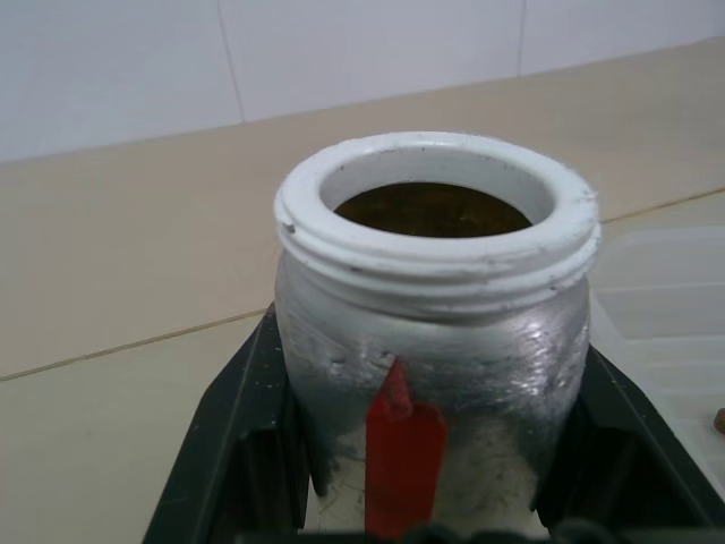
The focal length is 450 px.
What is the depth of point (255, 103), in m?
0.546
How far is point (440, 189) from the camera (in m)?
0.070
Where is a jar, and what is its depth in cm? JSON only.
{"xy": [484, 314], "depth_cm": 5.2}
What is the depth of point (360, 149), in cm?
6.6
